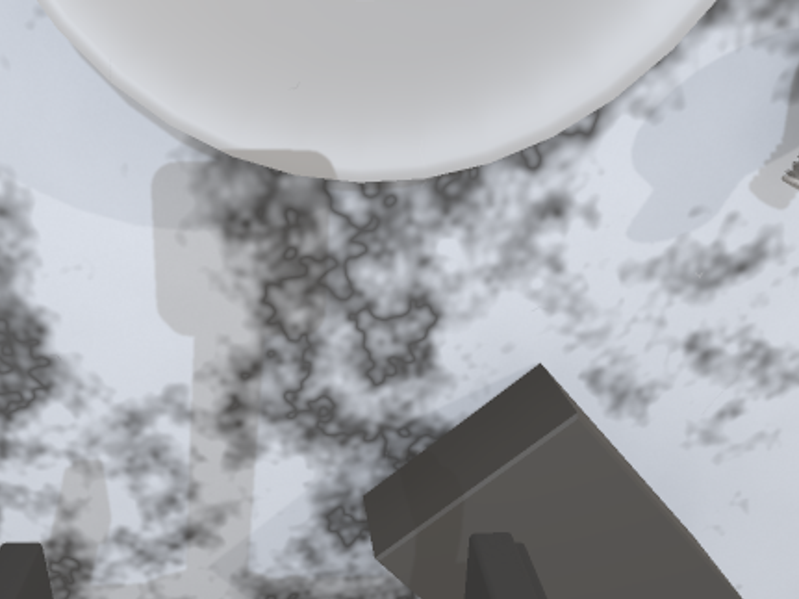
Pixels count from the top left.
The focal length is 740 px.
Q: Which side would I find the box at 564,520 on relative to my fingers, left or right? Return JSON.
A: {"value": "right"}
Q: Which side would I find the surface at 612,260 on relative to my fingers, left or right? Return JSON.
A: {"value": "right"}
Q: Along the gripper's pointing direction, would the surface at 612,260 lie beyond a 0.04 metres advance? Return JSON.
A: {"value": true}
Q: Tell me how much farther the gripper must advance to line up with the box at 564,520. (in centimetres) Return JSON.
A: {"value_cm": 3.8}
